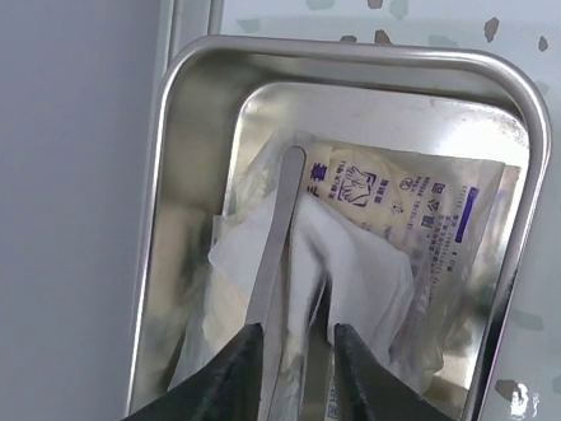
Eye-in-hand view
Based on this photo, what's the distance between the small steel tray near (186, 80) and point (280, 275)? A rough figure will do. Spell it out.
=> Nine centimetres.
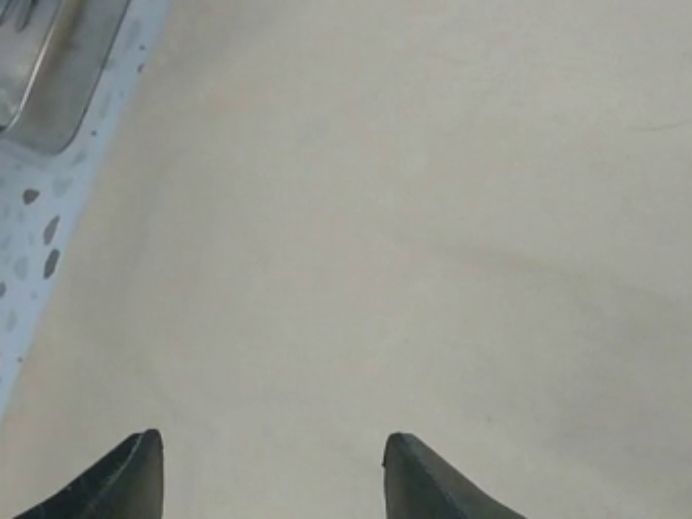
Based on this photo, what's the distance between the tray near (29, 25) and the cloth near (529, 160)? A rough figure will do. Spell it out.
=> Thirty-four centimetres.
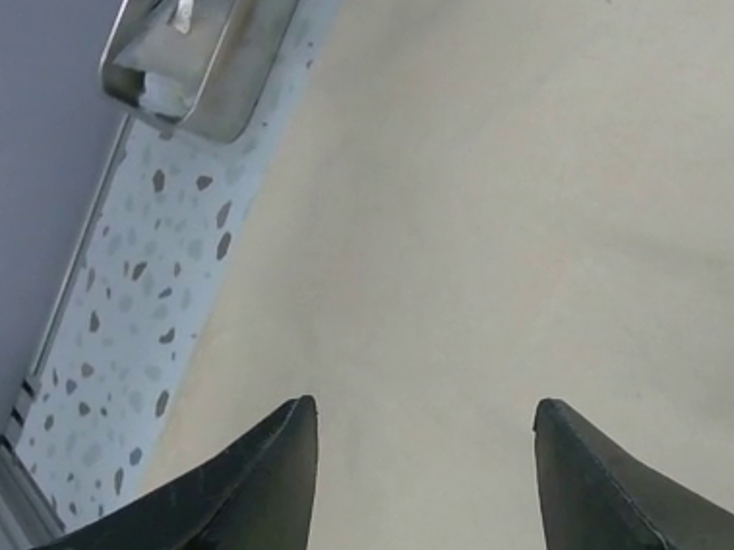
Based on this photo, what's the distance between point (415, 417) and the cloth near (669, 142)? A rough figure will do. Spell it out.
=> Seventeen centimetres.
